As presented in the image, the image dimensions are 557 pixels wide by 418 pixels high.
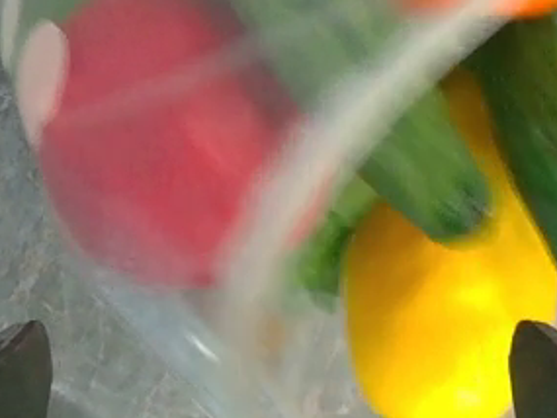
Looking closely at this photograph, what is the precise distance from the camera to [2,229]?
325mm

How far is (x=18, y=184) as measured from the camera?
0.326 m

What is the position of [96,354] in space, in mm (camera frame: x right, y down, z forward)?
(-72, 58, 335)

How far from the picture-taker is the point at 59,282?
0.330m

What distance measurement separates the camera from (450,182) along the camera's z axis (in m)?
0.178

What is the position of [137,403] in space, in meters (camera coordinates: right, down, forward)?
(-0.057, 0.078, 0.340)

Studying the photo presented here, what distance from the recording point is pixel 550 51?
0.187 metres

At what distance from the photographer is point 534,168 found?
0.186m

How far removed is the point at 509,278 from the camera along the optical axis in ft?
0.633

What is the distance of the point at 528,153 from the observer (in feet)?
0.614

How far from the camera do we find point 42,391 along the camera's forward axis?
0.143 meters
